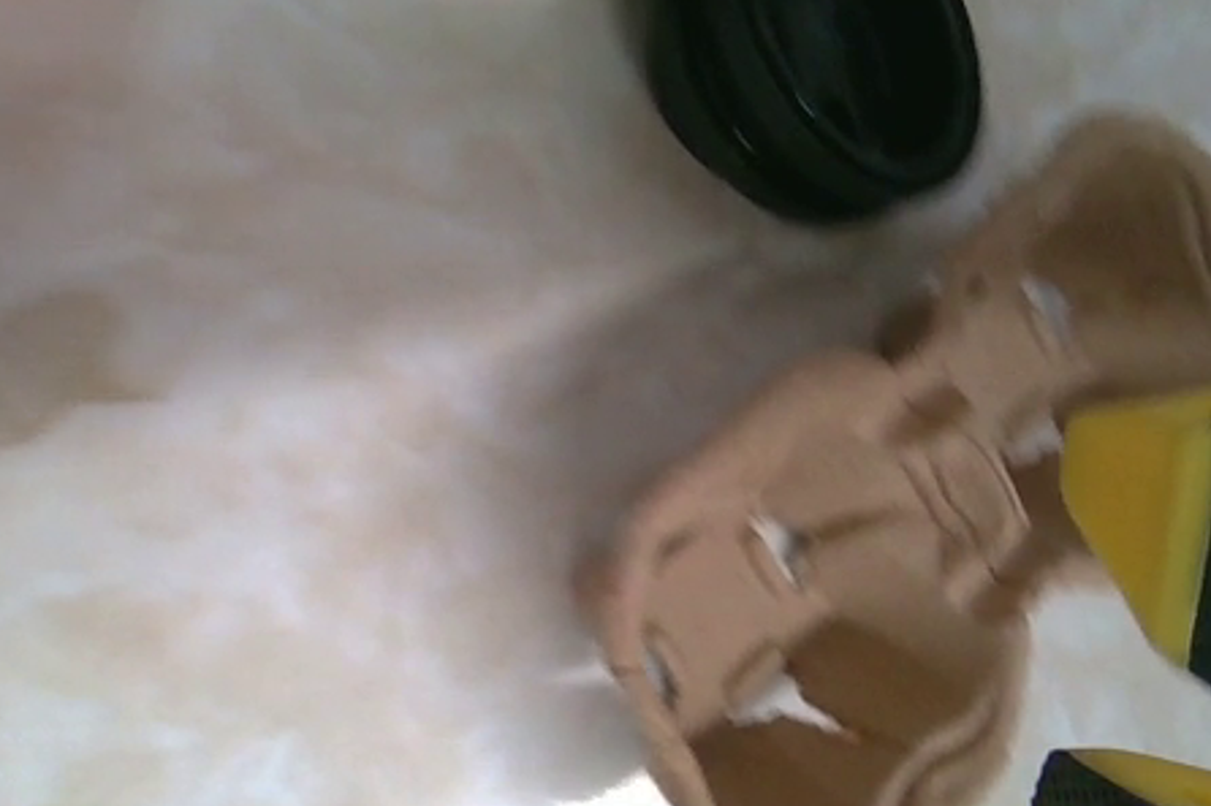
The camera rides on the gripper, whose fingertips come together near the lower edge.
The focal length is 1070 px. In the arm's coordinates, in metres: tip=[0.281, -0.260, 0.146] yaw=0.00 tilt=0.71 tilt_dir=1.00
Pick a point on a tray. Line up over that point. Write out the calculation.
Tray: pixel (870, 614)
Where the gripper would land: (225, 648)
Offset right in the picture ≈ 0.152 m
Offset up in the picture ≈ 0.005 m
Picture right, in the arm's axes = (cos(yaw), sin(yaw)) = (cos(0.00), sin(0.00)) = (1.000, 0.000)
Picture up, in the arm's axes = (-sin(yaw), cos(yaw)) = (0.000, 1.000)
Move = offset right · picture right + offset up · picture up = 0.152 · (1.000, 0.000) + 0.005 · (0.000, 1.000) = (0.152, 0.005) m
New position = tip + move = (0.281, -0.260) + (0.152, 0.005) = (0.433, -0.255) m
Length of the move = √(0.152² + 0.005²) = 0.152 m
Lined up before moving (within 0.02 m)? 0.152 ≥ 0.02, so no
